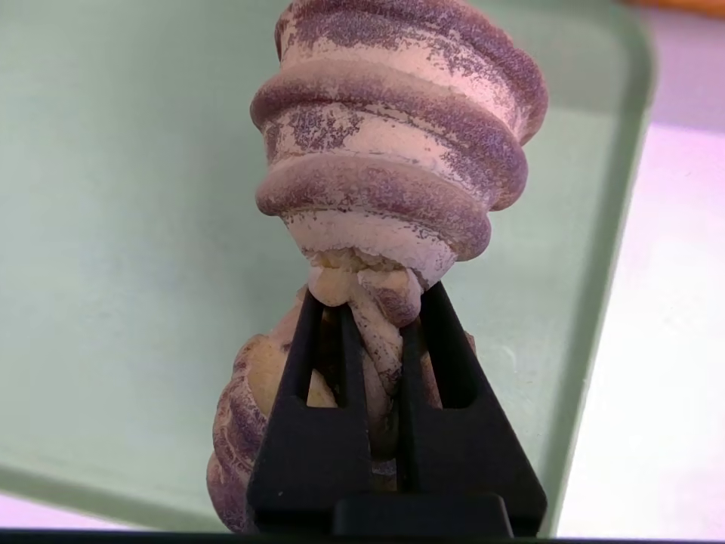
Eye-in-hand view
The distance of the roll seen at (392, 143) from pixel (366, 190) is about 9 mm.
The z-distance from the camera to the roll seen at (392, 143) is 79 mm.
distance from pixel (110, 141) to pixel (276, 191) is roughly 183 mm
